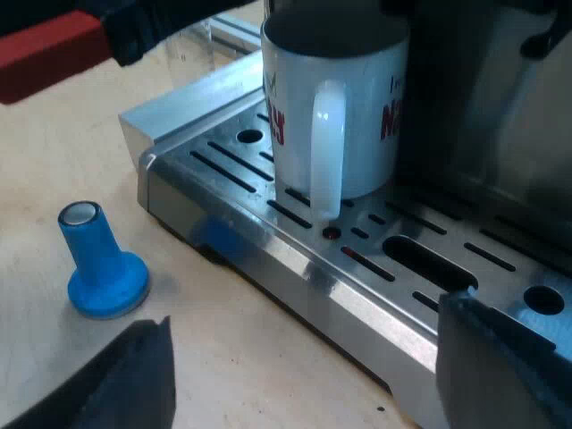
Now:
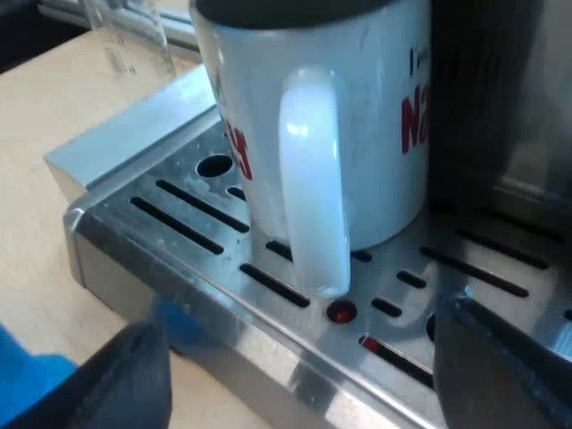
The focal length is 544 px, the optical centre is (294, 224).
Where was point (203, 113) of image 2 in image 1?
[239, 97]
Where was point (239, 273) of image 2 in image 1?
[267, 205]
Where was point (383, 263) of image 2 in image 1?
[361, 208]
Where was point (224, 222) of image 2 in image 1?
[256, 173]
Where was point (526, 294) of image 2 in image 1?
[445, 233]
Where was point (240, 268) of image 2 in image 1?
[267, 202]
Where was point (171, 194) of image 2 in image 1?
[218, 151]
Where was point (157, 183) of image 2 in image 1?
[208, 143]
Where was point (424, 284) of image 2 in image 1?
[384, 222]
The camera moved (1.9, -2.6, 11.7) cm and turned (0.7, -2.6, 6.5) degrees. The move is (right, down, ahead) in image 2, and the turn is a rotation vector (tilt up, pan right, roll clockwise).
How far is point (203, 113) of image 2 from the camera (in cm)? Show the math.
Match in image 1: (239, 97)
Lens distortion: small
Corrected for the turn = (239, 97) rotated by (-0.7, 2.6, -6.5) degrees = (250, 110)
Parallax in x = 250 - 203 = 47 px
Pixels from centre = 250 - 294 = -44 px
Depth = (focal length × move right - pixels from centre × move ahead) / parallax = (544 × 1.9 - (-44) × 11.7) / 47 = (1033.6 - (-514.8)) / 47 = 1548.4 / 47 = 32.9 cm
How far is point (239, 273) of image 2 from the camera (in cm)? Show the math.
Match in image 1: (267, 205)
Lens distortion: small
Corrected for the turn = (267, 205) rotated by (-0.7, 2.6, -6.5) degrees = (290, 213)
Parallax in y = 213 - 273 = -60 px
Pixels from centre = 213 - 224 = -11 px
Depth = (focal length × move down - pixels from centre × move ahead) / parallax = (544 × (-2.6) - (-11) × 11.7) / (-60) = (-1414.4 - (-128.7)) / (-60) = -1285.7 / (-60) = 21.4 cm
